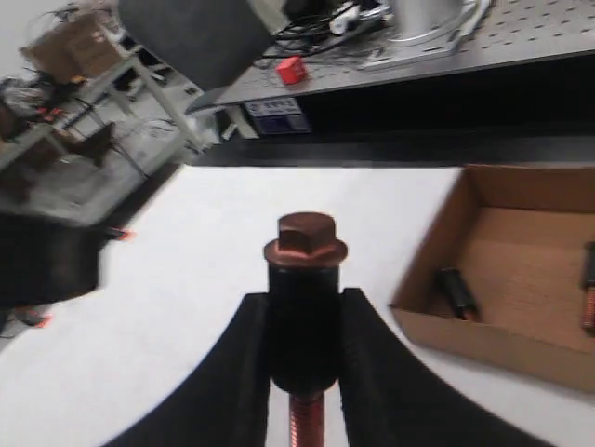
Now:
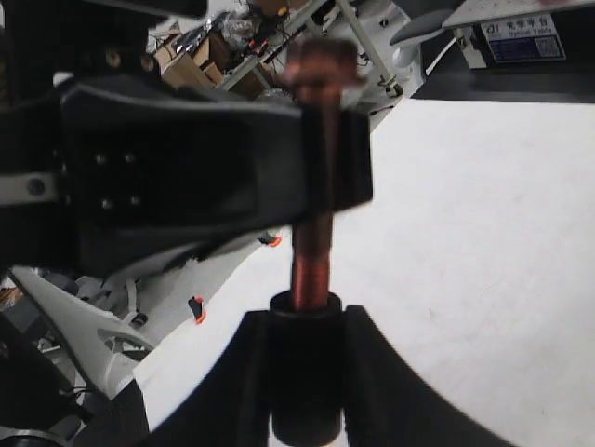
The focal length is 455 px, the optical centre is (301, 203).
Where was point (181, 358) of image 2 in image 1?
out of view
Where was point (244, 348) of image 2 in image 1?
on the gripper
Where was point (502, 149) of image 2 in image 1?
[260, 211]
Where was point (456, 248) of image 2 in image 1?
[220, 307]
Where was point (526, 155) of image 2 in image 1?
[277, 216]
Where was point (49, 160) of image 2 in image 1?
moved
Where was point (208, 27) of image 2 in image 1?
out of view
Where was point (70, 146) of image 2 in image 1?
moved
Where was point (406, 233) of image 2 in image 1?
[179, 299]
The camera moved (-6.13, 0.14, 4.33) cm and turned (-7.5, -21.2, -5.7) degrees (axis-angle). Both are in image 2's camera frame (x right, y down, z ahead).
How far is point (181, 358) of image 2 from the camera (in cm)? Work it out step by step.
Match in image 1: out of view, so can't triangulate
Estimated depth ≈ 58.4 cm
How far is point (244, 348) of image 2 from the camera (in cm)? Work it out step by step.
Match in image 1: it moves with the camera, so can't triangulate
Estimated depth ≈ 9.5 cm
